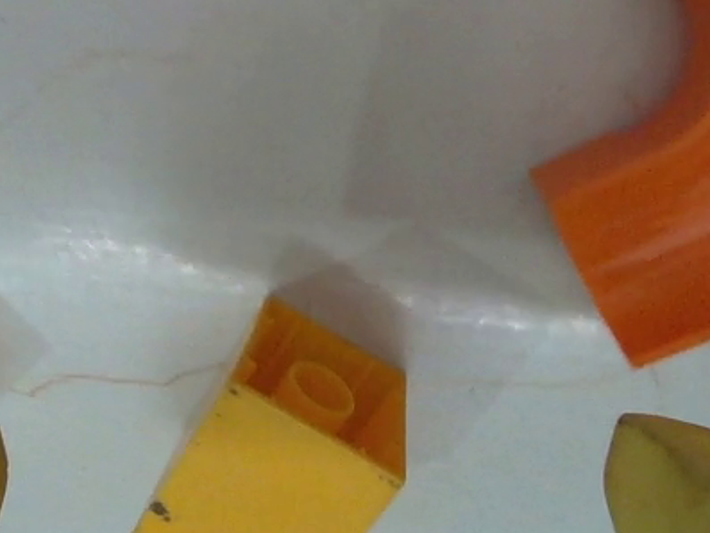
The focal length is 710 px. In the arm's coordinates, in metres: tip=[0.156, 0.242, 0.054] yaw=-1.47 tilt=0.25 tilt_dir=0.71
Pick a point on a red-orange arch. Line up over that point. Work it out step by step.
Red-orange arch: at (707, 215)
Where the gripper would land: (338, 315)
Error right in the image ≈ 0.058 m
Error up in the image ≈ 0.026 m
Image right, in the arm's axes = (cos(yaw), sin(yaw)) = (cos(-1.47), sin(-1.47)) = (0.101, -0.995)
Image up, in the arm's axes = (-sin(yaw), cos(yaw)) = (0.995, 0.101)
Move = error right · image right + error up · image up = 0.058 · (0.101, -0.995) + 0.026 · (0.995, 0.101) = (0.032, -0.055) m
New position = tip + move = (0.156, 0.242) + (0.032, -0.055) = (0.188, 0.187) m
Length of the move = √(0.032² + (-0.055)²) = 0.064 m
Lined up already (within 0.02 m)? 0.064 ≥ 0.02, so no
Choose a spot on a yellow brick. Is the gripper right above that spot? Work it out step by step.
Yellow brick: at (290, 465)
Where the gripper would land: (338, 315)
Error right in the image ≈ -0.004 m
Error up in the image ≈ -0.012 m
Image right, in the arm's axes = (cos(yaw), sin(yaw)) = (cos(-1.47), sin(-1.47)) = (0.101, -0.995)
Image up, in the arm's axes = (-sin(yaw), cos(yaw)) = (0.995, 0.101)
Move = error right · image right + error up · image up = -0.004 · (0.101, -0.995) + (-0.012) · (0.995, 0.101) = (-0.012, 0.003) m
New position = tip + move = (0.156, 0.242) + (-0.012, 0.003) = (0.144, 0.245) m
Length of the move = √((-0.012)² + 0.003²) = 0.012 m
Lined up (within 0.02 m)? 0.012 < 0.02, so yes
